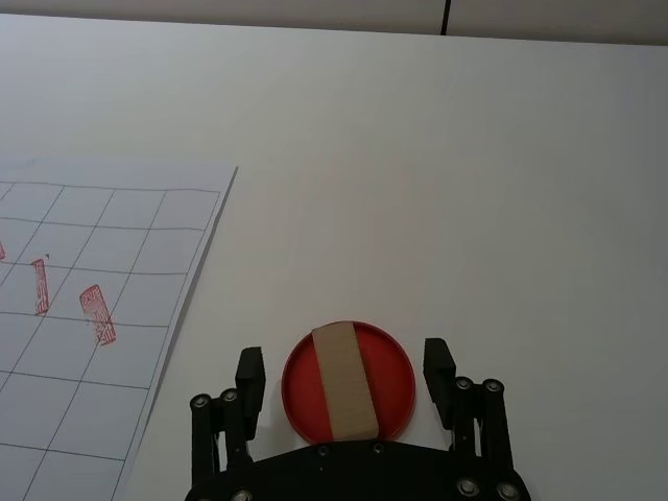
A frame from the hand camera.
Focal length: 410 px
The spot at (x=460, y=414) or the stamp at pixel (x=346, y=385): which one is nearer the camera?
The spot at (x=460, y=414).

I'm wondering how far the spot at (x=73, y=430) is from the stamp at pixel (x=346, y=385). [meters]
0.144 m.

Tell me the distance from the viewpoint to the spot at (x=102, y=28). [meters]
0.394 m.

